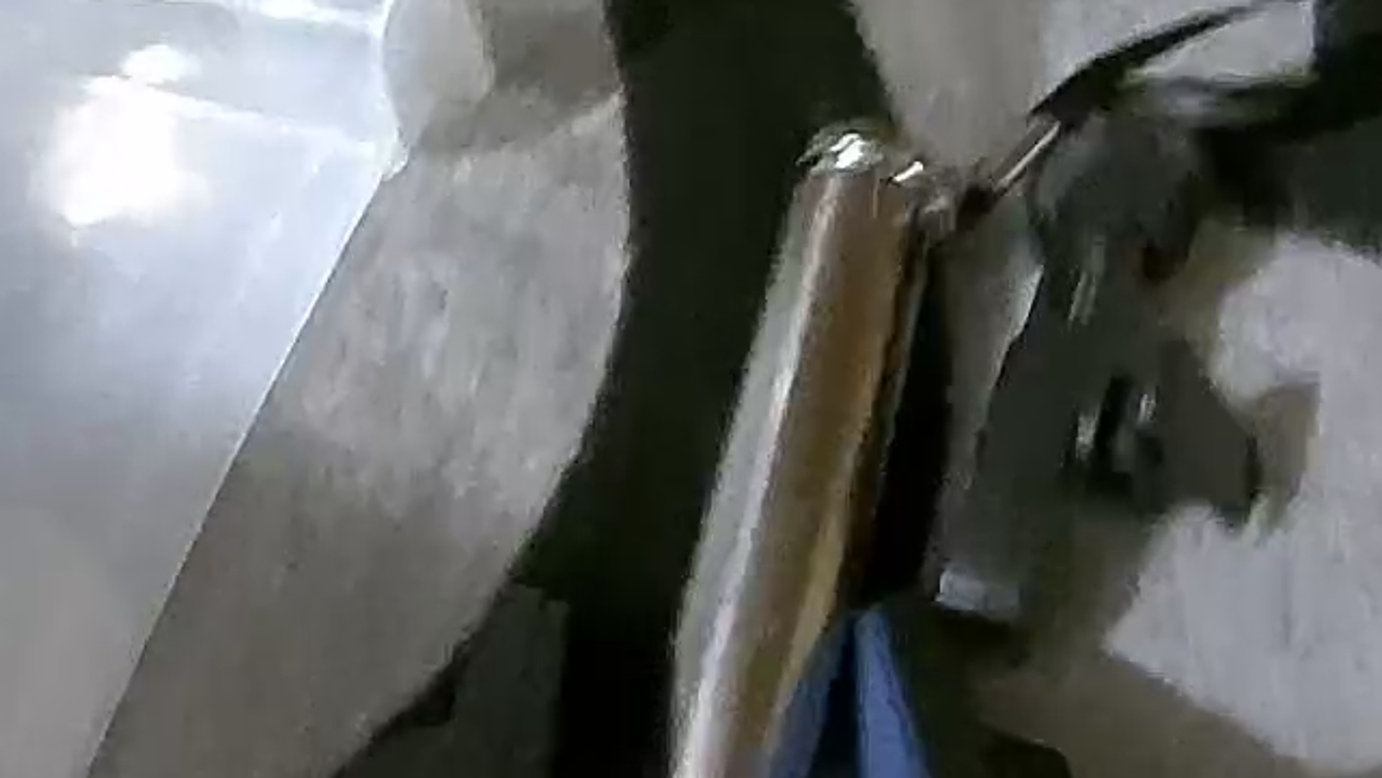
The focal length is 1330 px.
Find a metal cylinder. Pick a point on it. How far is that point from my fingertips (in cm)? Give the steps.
Where the fingertips would meet: pixel (706, 678), depth ~ 12.9 cm
Metal cylinder: pixel (869, 203), depth ~ 13.7 cm
Ahead = object depth - fingertip depth = 13.7 - 12.9 = 0.8 cm
Right of the fingertips ~ 1.7 cm
Down from the fingertips ~ -4.8 cm
Straight-line distance = sqrt(ahead**2 + right**2 + down**2) = sqrt(0.8**2 + 1.7**2 + (-4.8)**2) = 5.2 cm
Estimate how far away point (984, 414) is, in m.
0.14
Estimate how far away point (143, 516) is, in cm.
13.3
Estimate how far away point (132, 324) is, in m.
0.14
